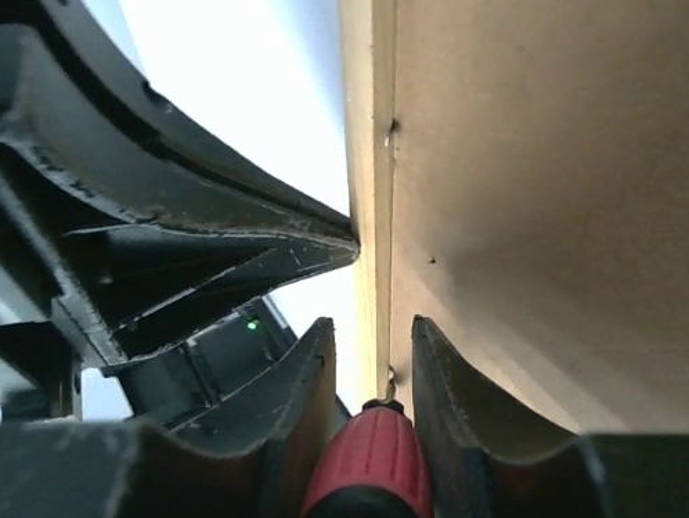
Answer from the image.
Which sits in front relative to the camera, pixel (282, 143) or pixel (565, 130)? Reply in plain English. Pixel (565, 130) is closest.
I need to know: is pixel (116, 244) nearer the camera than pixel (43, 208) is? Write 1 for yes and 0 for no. 0
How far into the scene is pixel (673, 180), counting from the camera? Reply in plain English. Looks like 83 millimetres.
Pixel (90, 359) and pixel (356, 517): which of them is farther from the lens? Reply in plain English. pixel (90, 359)
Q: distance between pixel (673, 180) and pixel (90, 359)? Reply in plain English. Just about 146 millimetres.
